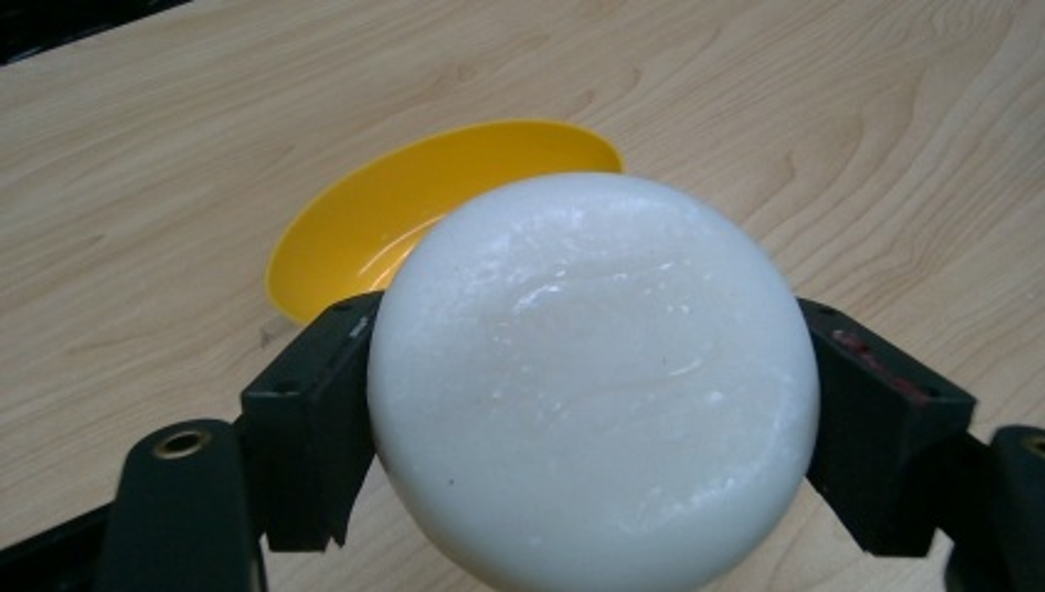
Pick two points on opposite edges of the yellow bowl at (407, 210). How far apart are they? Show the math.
True span ~ 12.2 cm
Edges: (266, 280), (578, 125)
Span in pixels = sqrt((578 - 266)**2 + (280 - 125)**2) = 348 px
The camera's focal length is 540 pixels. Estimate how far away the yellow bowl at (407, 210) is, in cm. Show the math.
Depth = focal length * true span / span in pixels = 540 * 12.2 / 348 = 18.9 cm
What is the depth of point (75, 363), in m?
0.219
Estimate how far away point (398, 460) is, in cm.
7.3
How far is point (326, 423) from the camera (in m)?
0.070
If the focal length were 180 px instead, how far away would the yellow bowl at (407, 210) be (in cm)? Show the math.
Depth = focal length * true span / span in pixels = 180 * 12.2 / 348 = 6.3 cm
